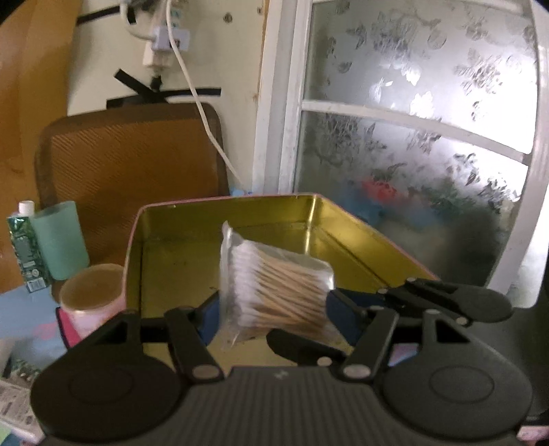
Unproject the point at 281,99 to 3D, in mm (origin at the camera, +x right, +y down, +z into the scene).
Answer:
(2, -304, 513)

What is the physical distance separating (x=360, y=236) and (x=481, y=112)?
11.36 inches

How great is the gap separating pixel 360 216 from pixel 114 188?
461 mm

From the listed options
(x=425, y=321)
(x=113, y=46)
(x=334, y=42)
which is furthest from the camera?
(x=334, y=42)

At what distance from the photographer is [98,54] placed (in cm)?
24.8

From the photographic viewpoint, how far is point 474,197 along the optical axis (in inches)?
12.71

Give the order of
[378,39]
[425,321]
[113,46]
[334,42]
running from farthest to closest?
[334,42] → [378,39] → [113,46] → [425,321]

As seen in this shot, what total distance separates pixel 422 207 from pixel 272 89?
15.36 inches

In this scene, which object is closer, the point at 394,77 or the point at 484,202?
the point at 484,202

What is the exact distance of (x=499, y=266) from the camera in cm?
28.6

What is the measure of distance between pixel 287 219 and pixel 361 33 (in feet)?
1.31

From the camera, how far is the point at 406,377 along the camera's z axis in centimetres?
5.2

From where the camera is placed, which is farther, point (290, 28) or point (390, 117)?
point (290, 28)

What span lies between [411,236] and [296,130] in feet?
1.08

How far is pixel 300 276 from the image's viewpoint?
0.16 m

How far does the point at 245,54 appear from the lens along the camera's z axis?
44.9cm

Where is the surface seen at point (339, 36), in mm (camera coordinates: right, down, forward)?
(119, -404, 391)

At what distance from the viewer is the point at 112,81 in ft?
0.96

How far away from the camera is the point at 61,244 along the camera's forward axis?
26.1 cm

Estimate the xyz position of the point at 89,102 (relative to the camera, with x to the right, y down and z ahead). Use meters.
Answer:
(-0.306, -0.213, 0.279)

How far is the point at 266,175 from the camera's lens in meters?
0.59

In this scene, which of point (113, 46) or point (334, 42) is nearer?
point (113, 46)

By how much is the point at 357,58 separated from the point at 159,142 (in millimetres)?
397
